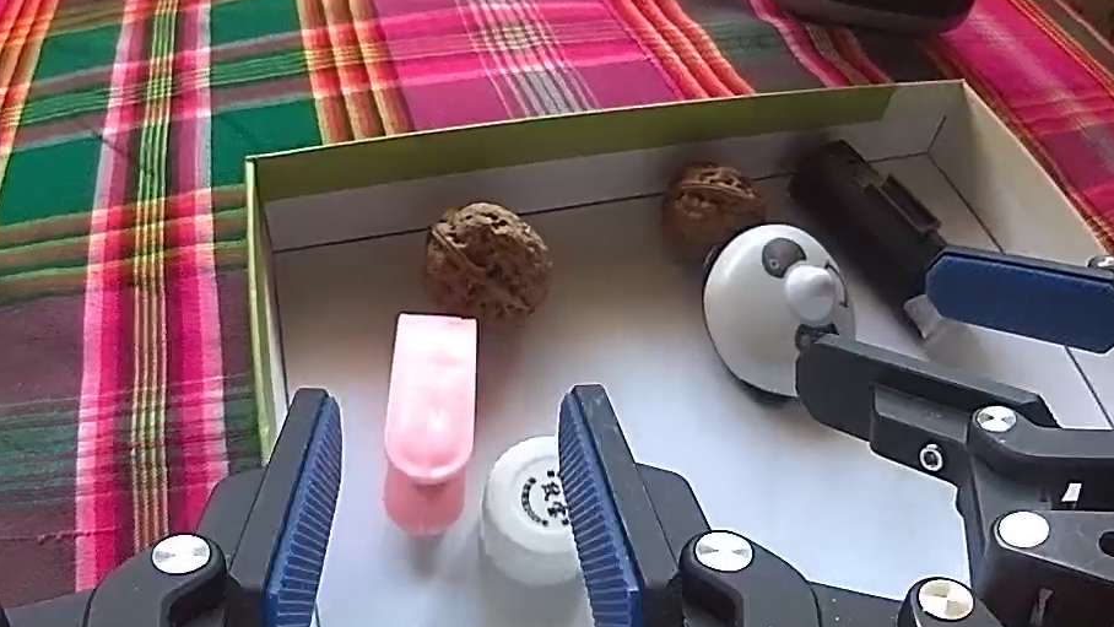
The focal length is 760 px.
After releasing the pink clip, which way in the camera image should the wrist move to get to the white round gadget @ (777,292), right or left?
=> Right.
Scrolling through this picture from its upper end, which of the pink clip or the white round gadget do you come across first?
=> The white round gadget.
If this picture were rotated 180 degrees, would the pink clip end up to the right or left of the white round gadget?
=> Right.
